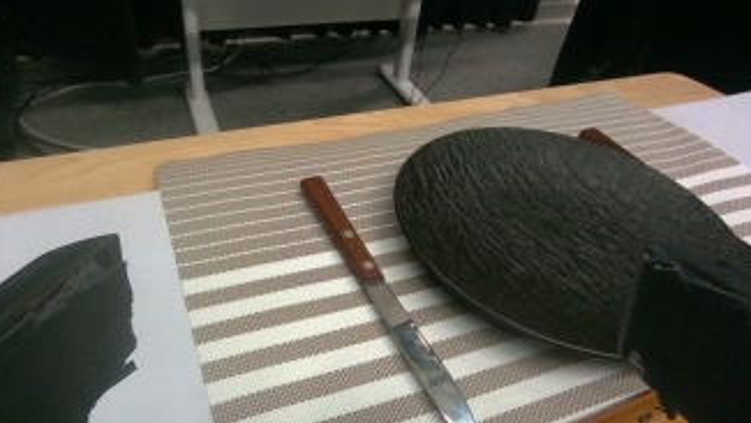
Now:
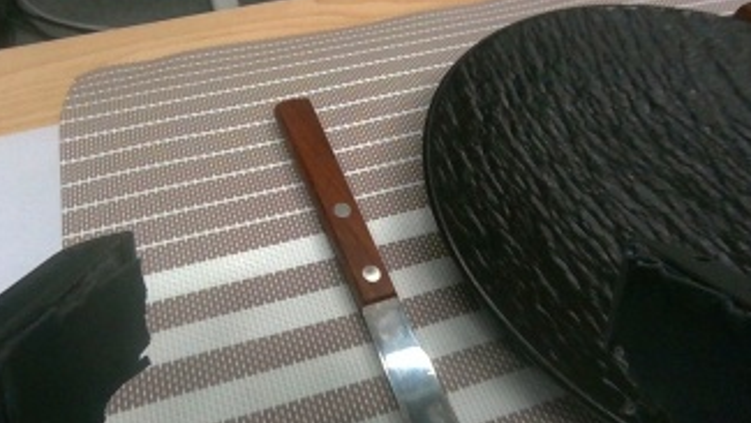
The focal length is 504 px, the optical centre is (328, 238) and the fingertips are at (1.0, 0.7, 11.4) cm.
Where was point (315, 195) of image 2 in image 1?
[330, 227]
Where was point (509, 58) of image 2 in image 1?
[441, 155]
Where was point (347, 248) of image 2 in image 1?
[353, 252]
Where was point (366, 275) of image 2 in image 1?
[365, 266]
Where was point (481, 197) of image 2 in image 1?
[429, 226]
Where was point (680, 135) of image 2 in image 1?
[544, 198]
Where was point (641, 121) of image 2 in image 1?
[521, 191]
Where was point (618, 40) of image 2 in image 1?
[506, 147]
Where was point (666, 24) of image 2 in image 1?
[533, 138]
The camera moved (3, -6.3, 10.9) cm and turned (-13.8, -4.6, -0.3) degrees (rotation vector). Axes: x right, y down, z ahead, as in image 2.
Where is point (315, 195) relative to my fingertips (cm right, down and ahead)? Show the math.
Same point in image 1: (330, 227)
Lens distortion: small
Corrected for the turn = (330, 227) rotated by (13.8, 4.6, 0.3) degrees = (372, 102)
Parallax in y = 102 - 195 = -93 px
Pixels from centre = 102 - 238 = -136 px
Depth = (focal length * move down - pixels from centre * move ahead) / parallax = (504 * (-6.3) - (-136) * 10.9) / (-93) = (-3175.2 - (-1482.4)) / (-93) = -1692.8 / (-93) = 18.2 cm
Right of the camera = (x - centre x) * depth / focal length = (315 - 328) * 18.2 / 504 = -0.5 cm
Down from the camera = (y - centre y) * depth / focal length = (195 - 238) * 18.2 / 504 = -1.6 cm
Offset = (right, down, depth) - fingertips = (-0.5, -1.6, 18.2) - (1.0, 0.7, 11.4) = (-1.5, -2.3, 6.8) cm
Between the fingers? no
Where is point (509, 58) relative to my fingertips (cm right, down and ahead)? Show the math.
Same point in image 1: (441, 155)
Lens distortion: small
Corrected for the turn = (441, 155) rotated by (13.8, 4.6, 0.3) degrees = (496, 20)
Parallax in y = 20 - 58 = -38 px
Pixels from centre = 20 - 238 = -218 px
Depth = (focal length * move down - pixels from centre * move ahead) / parallax = (504 * (-6.3) - (-218) * 10.9) / (-38) = (-3175.2 - (-2376.2)) / (-38) = -799 / (-38) = 21.0 cm
Right of the camera = (x - centre x) * depth / focal length = (509 - 328) * 21.0 / 504 = 7.5 cm
Down from the camera = (y - centre y) * depth / focal length = (58 - 238) * 21.0 / 504 = -7.5 cm
Offset = (right, down, depth) - fingertips = (7.5, -7.5, 21.0) - (1.0, 0.7, 11.4) = (6.5, -8.2, 9.6) cm
Between the fingers? no
